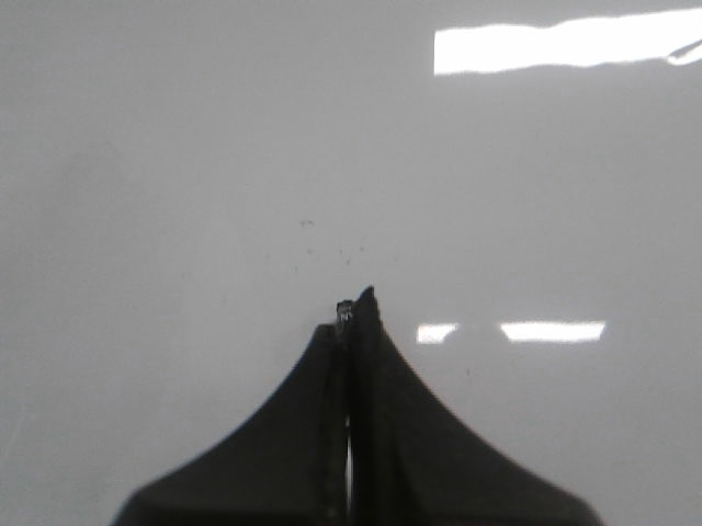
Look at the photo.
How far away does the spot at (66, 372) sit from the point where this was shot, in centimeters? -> 38.0 centimeters
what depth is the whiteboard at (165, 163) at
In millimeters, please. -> 425 millimeters
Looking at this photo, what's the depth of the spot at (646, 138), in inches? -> 16.1 inches
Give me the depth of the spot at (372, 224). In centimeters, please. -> 40.3 centimeters
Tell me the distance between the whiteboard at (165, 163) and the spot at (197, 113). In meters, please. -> 0.049 meters
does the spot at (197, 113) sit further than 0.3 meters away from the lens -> yes
